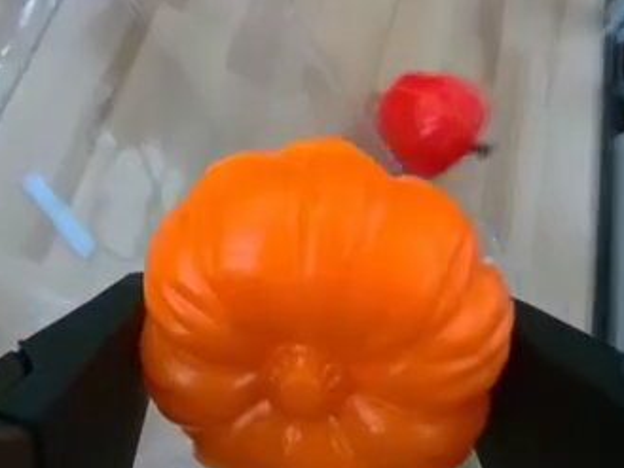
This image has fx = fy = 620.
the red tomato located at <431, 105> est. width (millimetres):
56
